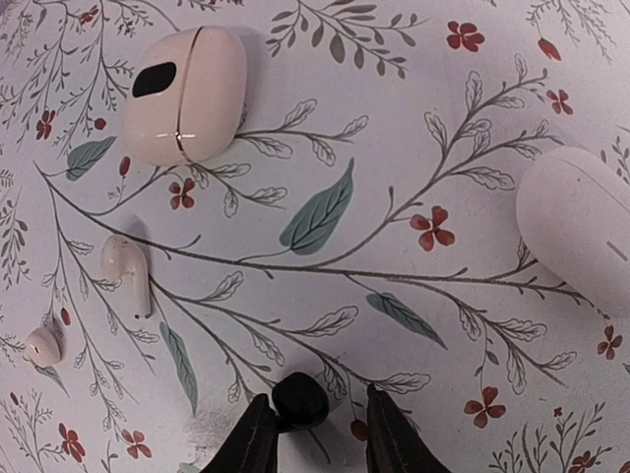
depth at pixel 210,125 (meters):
0.098
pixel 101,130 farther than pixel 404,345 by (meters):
0.028
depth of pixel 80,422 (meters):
0.109
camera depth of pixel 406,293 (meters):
0.100
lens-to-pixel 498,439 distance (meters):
0.088
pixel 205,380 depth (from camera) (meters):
0.105
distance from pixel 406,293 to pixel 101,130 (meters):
0.143
